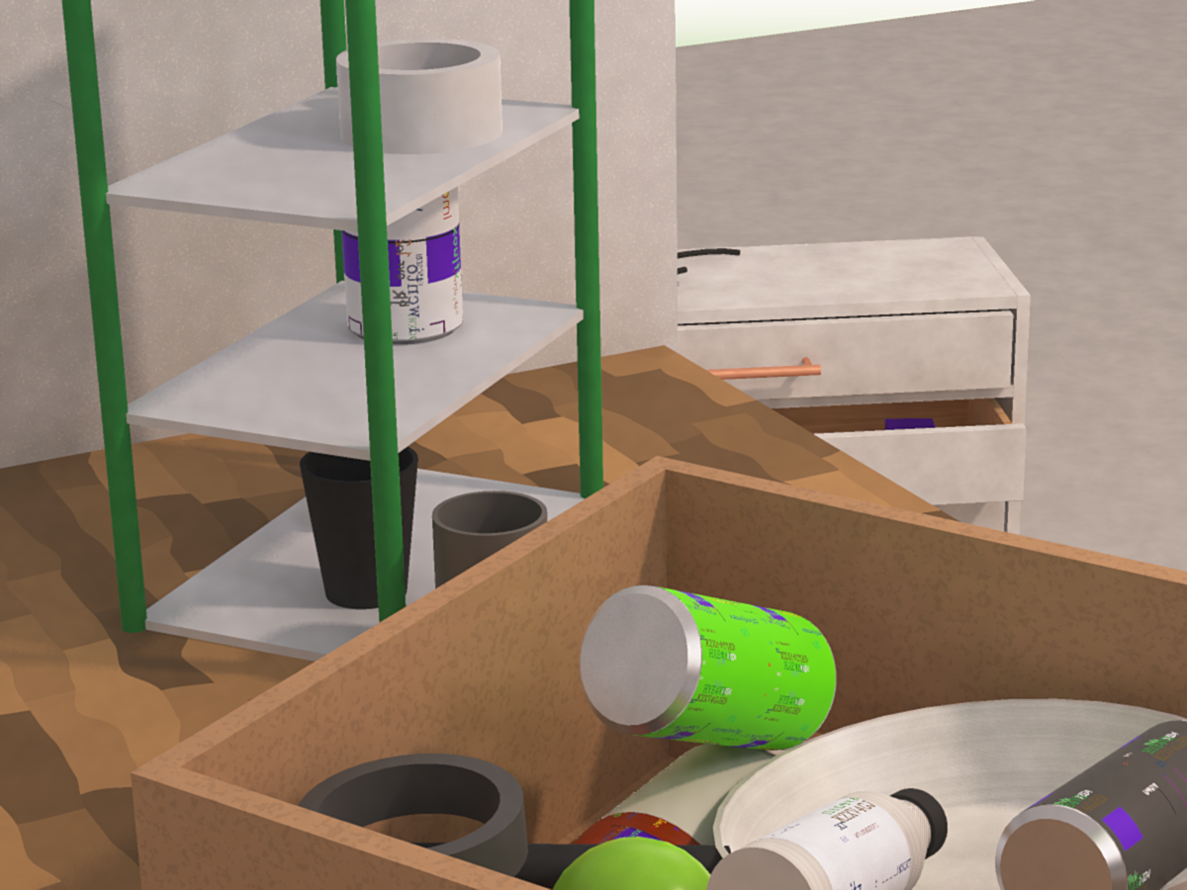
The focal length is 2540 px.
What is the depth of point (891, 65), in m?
5.876
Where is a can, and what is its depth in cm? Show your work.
Pixel: (705, 669)
Edge pixels: (697, 742), (717, 598)
Span in pixels = √((717 − 697)² + (742 − 598)²) = 145 px
Physical span ≈ 6.5 cm
Depth = focal length × physical span / span in pixels = 2540 × 6.5 / 145 = 113.9 cm
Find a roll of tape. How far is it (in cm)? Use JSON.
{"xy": [431, 96], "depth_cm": 149.4}
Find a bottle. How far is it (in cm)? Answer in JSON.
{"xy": [843, 846], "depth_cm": 96.0}
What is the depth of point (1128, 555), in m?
3.257
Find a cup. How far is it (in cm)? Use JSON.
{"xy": [352, 523], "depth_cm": 151.5}
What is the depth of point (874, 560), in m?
1.254
